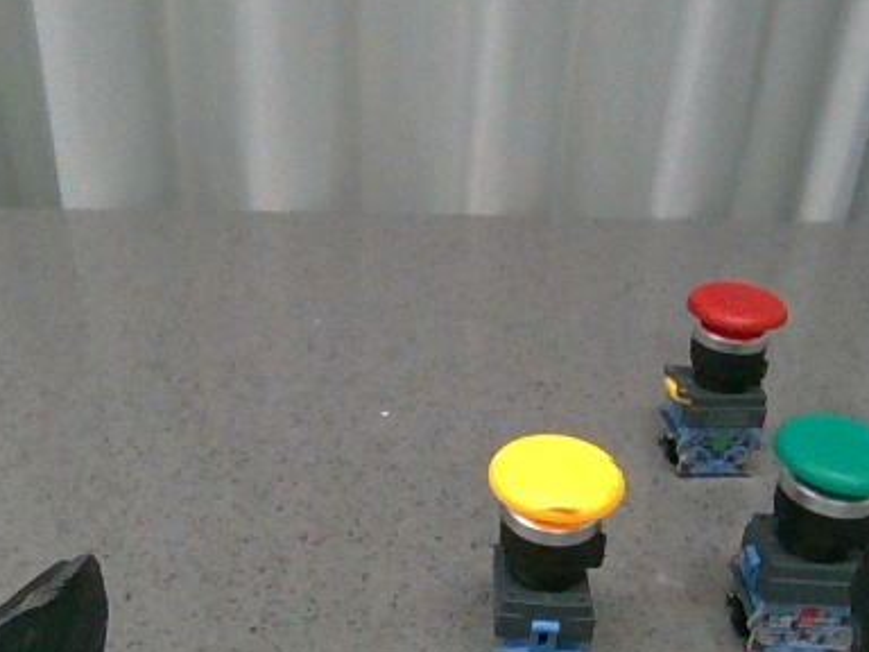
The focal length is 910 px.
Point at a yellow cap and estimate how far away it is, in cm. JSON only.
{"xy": [553, 481], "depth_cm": 25.4}
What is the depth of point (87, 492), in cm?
37.1
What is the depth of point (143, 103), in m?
0.66
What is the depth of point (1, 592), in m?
0.32
